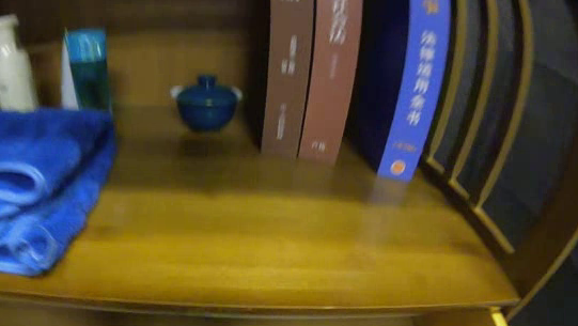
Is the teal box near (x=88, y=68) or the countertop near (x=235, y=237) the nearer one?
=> The countertop
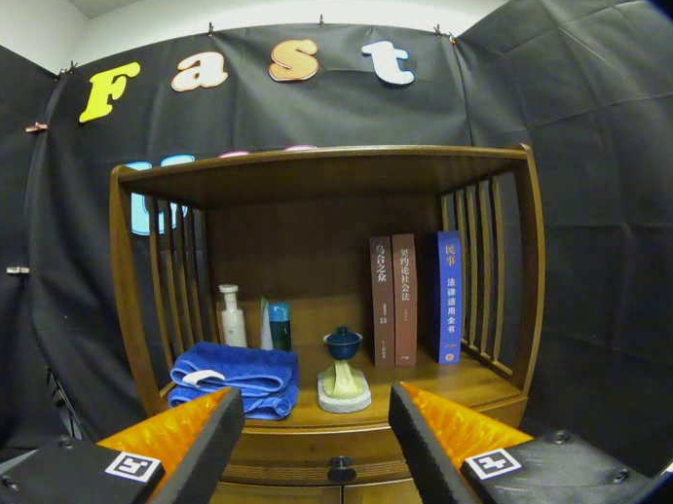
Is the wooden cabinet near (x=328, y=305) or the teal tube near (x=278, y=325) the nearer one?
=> The teal tube
